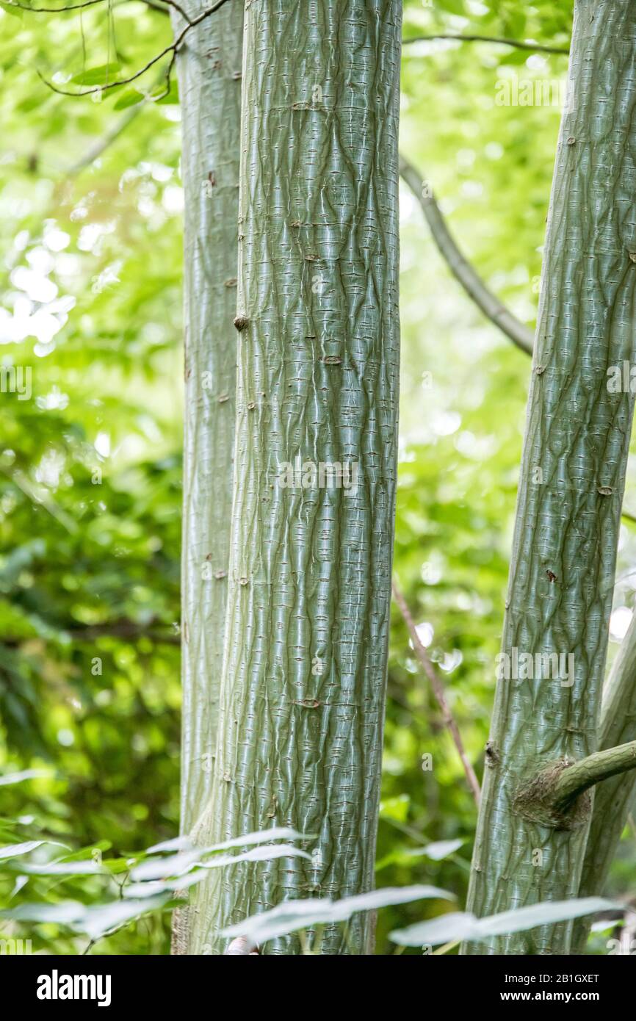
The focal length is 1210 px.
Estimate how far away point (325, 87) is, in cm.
88.2
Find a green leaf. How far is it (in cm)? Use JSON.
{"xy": [194, 858], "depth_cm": 71.2}
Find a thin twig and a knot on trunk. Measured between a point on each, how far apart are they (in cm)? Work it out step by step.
Thin twig: at (436, 690), depth ≈ 109.0 cm
Knot on trunk: at (551, 801), depth ≈ 91.6 cm
Offset across the image ≈ 9.1 cm
Depth offset = 109.0 − 91.6 = 17.4 cm
Straight-line distance = √(offset across the image² + depth offset²) = √(9.1² + 17.4²) = 19.6 cm
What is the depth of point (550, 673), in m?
0.939
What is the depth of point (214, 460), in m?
1.089
